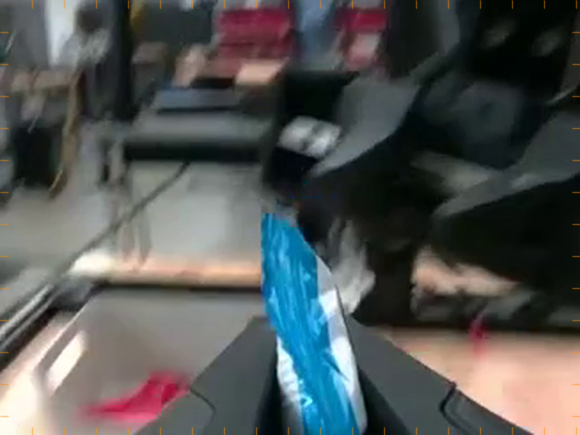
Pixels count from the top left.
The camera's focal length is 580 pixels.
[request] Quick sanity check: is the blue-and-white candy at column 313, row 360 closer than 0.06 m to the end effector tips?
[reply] Yes.
